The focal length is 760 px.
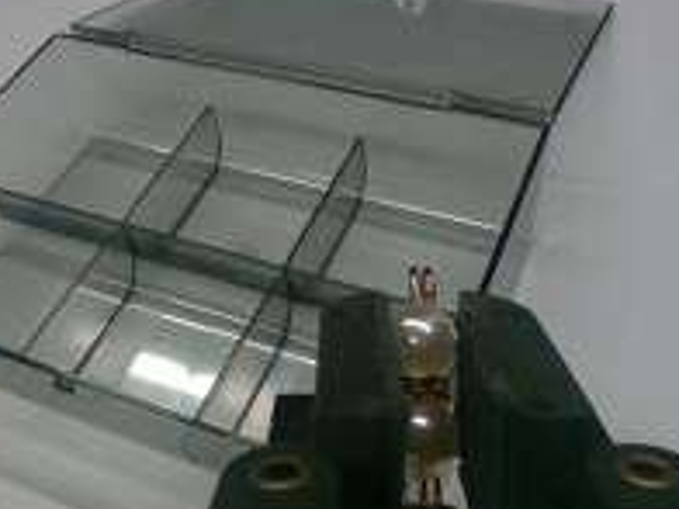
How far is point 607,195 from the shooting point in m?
0.260

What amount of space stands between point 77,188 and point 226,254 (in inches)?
3.73

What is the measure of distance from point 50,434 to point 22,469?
0.49 inches

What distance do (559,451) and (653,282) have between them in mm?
181

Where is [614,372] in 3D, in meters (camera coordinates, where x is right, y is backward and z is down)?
(0.081, -0.216, 0.034)

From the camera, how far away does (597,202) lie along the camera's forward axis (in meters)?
0.259

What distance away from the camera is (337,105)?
252mm

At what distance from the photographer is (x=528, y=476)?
0.072 m

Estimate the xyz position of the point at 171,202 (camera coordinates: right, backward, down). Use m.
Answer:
(-0.059, -0.267, -0.018)

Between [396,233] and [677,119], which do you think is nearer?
[396,233]

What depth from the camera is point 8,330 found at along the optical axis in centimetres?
25.2

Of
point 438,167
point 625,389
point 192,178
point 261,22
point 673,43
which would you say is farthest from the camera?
point 261,22

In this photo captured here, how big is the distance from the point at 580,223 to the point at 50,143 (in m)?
0.196

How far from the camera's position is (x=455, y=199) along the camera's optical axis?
0.858 feet

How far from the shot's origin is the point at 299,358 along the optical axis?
229 mm

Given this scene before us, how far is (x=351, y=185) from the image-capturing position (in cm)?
25.5

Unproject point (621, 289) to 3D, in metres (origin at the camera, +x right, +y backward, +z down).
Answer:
(0.089, -0.235, 0.011)

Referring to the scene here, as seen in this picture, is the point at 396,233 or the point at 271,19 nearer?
the point at 396,233

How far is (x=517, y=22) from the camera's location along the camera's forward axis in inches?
12.90

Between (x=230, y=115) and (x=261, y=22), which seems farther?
(x=261, y=22)

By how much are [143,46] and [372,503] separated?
0.233m

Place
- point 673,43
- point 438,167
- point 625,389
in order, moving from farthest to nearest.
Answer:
point 673,43 → point 438,167 → point 625,389

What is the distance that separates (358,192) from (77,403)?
11.7cm
